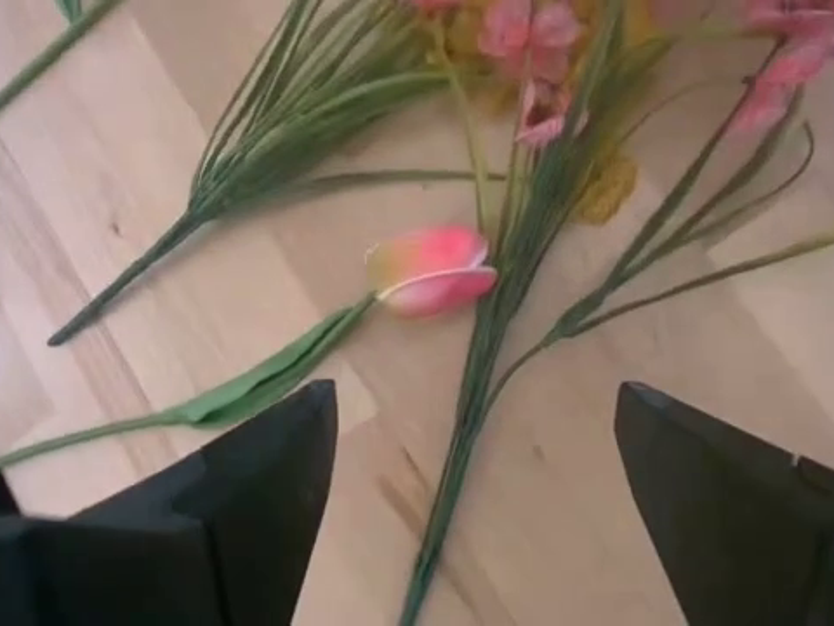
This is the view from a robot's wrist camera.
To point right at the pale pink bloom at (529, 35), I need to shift 2.8 centimetres right and 7.6 centimetres up.
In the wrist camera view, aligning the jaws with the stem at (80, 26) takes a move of 17.5 centimetres left and 8.9 centimetres up.
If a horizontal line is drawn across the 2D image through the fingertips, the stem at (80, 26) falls above it.
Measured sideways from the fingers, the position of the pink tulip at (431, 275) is 0.6 centimetres left.
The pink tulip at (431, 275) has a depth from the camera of 19.9 centimetres.
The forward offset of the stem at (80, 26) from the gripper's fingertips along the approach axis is 20.4 centimetres.
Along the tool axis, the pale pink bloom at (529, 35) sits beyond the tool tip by 12.0 centimetres.
